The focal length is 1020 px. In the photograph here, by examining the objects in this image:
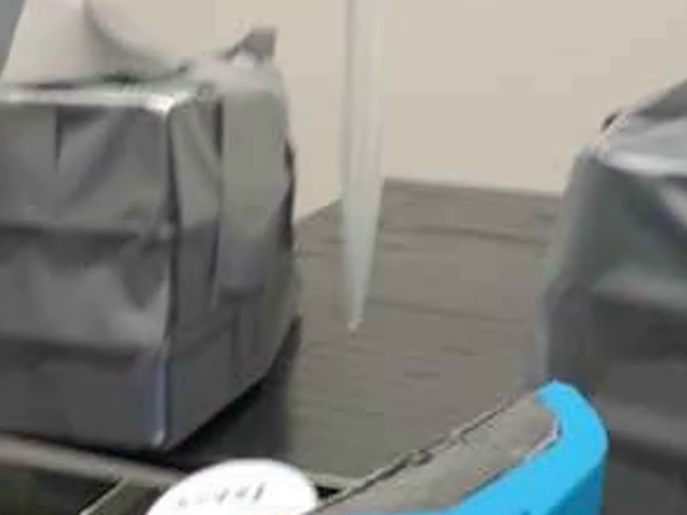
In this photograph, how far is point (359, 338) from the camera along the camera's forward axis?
451mm

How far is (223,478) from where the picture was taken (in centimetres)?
23.3

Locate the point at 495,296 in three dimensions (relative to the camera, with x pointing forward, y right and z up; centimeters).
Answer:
(51.5, 7.8, -2.0)

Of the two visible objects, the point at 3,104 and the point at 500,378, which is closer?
the point at 3,104

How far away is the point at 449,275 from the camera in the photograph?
55.6 cm

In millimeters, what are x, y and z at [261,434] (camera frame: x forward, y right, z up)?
(355, -28, -61)

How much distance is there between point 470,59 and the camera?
0.788m

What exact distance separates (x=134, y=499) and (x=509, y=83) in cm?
44.2

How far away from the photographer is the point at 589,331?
0.814 ft

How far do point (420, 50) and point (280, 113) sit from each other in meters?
0.440

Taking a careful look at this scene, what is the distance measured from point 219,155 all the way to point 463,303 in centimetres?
20.4

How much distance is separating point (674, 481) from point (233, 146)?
17.9 centimetres

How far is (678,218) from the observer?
23.3 centimetres

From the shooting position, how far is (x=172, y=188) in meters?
0.312

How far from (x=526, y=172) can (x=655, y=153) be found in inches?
22.05

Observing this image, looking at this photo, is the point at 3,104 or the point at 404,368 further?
the point at 404,368

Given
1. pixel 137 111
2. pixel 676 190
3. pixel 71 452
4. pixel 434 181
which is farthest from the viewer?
pixel 434 181

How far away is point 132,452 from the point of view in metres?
0.339

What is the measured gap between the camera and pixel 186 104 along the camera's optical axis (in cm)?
31.6

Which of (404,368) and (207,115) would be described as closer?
(207,115)

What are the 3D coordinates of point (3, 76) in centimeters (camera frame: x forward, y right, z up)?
(34.2, -10.9, 5.8)

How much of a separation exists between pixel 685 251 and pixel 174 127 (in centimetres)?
15.5

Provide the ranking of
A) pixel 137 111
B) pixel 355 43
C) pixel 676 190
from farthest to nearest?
pixel 137 111 > pixel 355 43 > pixel 676 190
